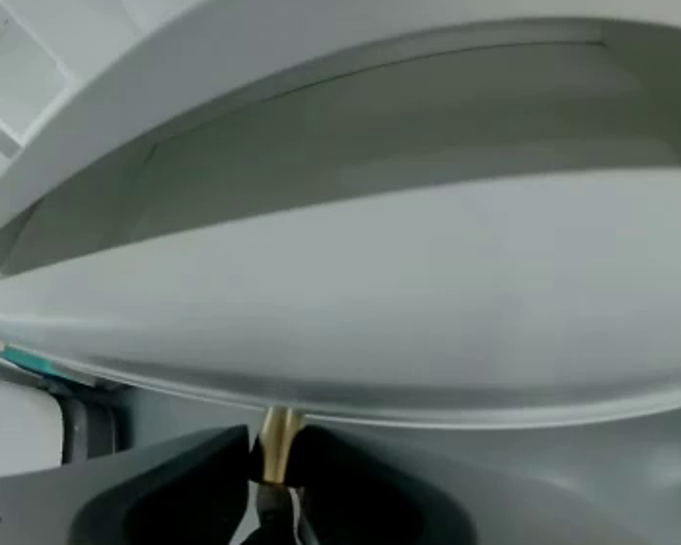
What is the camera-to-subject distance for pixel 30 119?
1.251 ft

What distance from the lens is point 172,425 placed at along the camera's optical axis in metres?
0.702

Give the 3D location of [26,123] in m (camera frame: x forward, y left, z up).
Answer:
(0.374, 0.665, 0.348)

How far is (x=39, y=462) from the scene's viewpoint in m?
0.455

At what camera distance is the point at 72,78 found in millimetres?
307

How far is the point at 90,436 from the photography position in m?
0.622

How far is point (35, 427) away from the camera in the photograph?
1.625ft

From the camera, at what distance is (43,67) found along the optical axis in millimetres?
394

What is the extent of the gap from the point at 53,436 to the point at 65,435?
0.047 metres

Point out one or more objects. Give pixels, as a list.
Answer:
- small brass-coloured knob (277, 433)
- shallow grey slit (432, 115)

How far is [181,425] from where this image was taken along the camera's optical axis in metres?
0.694

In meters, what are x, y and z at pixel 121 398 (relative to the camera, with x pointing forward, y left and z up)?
(0.785, 0.747, -0.445)
